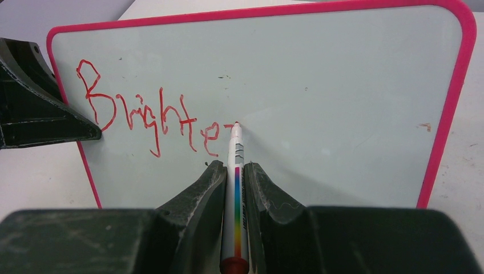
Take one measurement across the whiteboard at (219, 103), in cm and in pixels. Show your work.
Actual size: about 33.3 cm
Edges: (69, 104), (456, 103)
Apparent size = sqrt((456 - 69)^2 + (104 - 103)^2) = 387 px
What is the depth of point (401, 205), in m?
0.173
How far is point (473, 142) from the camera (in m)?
0.305
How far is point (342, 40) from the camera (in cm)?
15.4
